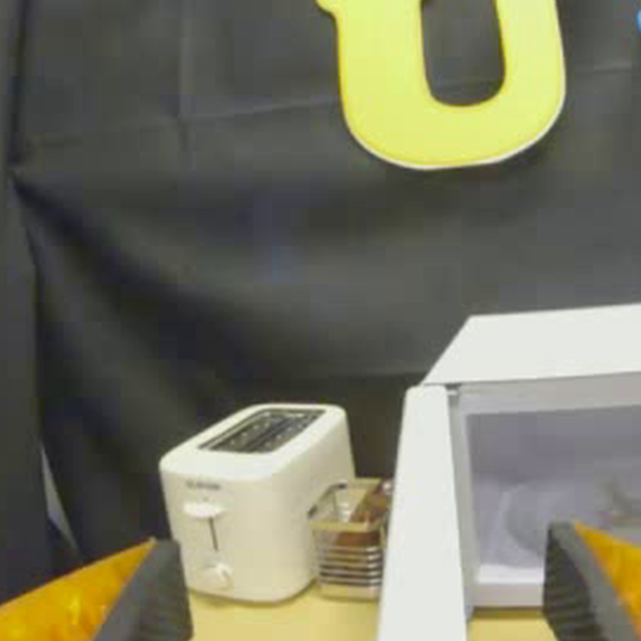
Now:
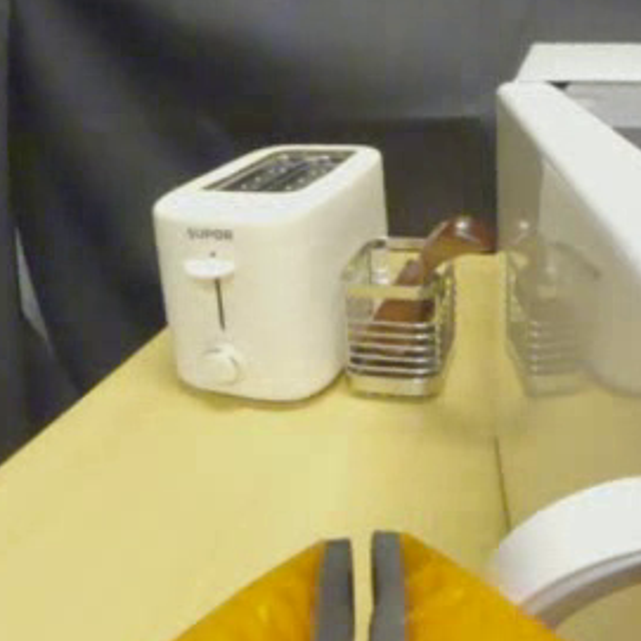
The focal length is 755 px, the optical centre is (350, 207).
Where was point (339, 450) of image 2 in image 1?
[310, 635]
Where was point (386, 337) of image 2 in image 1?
[345, 557]
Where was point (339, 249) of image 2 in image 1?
[305, 494]
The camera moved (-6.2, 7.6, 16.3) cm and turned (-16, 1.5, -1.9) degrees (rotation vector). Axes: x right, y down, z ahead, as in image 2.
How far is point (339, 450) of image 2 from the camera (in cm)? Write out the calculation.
In image 1: (310, 635)
Lens distortion: too large to triangulate
Depth ≈ 51.0 cm
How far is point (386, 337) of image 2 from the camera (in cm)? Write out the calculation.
In image 1: (345, 557)
Lens distortion: too large to triangulate
Depth ≈ 58.0 cm
